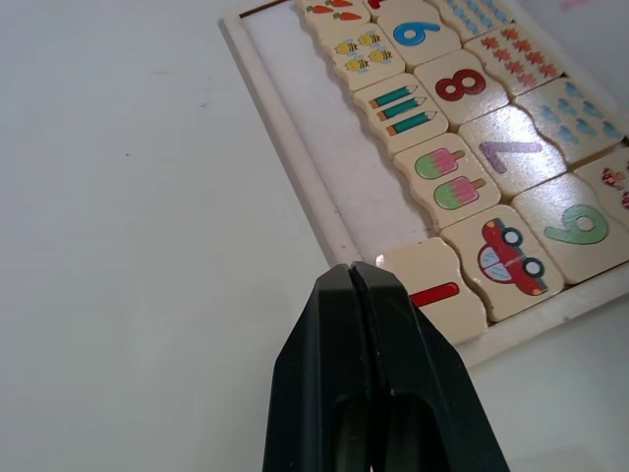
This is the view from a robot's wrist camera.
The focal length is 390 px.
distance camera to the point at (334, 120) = 166 mm
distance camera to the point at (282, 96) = 174 mm
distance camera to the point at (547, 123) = 154 mm
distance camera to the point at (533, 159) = 147 mm
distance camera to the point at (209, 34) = 197 mm
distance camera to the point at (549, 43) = 174 mm
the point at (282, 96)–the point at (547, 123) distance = 111 mm
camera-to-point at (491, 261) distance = 133 mm
